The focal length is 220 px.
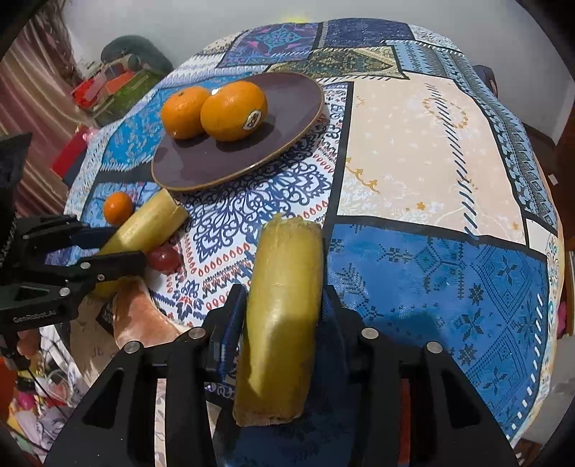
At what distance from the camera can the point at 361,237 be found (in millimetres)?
133

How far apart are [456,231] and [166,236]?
210 mm

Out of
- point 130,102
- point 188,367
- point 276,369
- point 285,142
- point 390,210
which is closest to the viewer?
point 188,367

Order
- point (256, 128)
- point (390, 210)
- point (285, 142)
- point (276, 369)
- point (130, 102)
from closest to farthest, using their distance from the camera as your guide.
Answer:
point (276, 369) → point (390, 210) → point (285, 142) → point (256, 128) → point (130, 102)

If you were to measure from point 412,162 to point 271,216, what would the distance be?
0.119 meters

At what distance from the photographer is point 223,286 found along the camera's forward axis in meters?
0.134

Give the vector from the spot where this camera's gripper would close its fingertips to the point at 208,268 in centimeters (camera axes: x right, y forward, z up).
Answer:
(-4.9, 1.3, 1.6)

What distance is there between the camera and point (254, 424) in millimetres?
76

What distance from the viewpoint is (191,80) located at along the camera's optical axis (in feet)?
1.202

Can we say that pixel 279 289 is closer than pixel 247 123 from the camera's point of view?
Yes

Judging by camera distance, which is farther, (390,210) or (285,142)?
(285,142)

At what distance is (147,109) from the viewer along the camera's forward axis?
30.9 centimetres

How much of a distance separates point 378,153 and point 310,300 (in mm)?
128

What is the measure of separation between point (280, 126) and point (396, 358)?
19.5cm

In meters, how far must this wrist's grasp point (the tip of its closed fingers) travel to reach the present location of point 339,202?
0.074

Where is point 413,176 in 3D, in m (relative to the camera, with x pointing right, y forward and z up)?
(0.099, 0.141, 0.046)

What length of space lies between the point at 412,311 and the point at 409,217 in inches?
2.40

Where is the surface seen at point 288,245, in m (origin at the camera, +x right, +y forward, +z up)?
(0.004, 0.118, -0.004)

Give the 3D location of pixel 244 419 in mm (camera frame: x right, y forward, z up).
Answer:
(-17, 77, -84)

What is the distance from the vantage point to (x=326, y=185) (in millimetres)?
155

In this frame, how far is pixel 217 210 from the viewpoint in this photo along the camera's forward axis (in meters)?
0.166

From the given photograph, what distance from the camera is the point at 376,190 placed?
0.144 meters

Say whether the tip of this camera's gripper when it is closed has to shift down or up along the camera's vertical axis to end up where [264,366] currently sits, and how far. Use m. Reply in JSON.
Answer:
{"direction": "down", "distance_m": 0.021}

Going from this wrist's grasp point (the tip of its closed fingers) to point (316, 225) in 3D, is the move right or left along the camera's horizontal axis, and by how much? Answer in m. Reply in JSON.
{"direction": "right", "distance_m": 0.020}

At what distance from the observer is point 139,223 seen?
0.144m

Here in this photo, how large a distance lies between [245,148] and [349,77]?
0.177 meters

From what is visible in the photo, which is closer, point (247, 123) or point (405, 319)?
point (405, 319)
